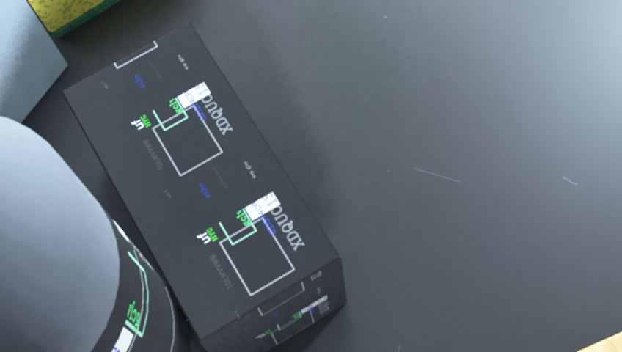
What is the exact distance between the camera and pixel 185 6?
48.0 cm

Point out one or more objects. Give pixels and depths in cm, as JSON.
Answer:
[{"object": "box", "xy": [208, 196], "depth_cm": 36.4}]

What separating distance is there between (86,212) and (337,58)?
0.239m

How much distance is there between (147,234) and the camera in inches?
14.19

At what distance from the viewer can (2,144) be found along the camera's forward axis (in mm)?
228

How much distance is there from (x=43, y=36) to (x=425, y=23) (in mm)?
185

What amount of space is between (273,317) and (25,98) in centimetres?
17.6

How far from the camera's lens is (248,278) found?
1.152 ft

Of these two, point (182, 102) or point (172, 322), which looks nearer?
point (172, 322)

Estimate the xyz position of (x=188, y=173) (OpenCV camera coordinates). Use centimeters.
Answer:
(-4.8, -0.1, 36.8)

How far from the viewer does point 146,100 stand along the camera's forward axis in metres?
0.382

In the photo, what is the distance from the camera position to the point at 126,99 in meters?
0.382

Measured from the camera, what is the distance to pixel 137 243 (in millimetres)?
435

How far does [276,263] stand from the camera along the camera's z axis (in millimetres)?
353

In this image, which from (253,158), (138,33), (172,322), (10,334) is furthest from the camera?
(138,33)

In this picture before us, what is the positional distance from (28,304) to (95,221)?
0.036 metres

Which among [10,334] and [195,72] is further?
[195,72]

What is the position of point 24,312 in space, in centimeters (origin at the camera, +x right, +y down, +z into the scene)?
(-6.9, 3.3, 22.5)
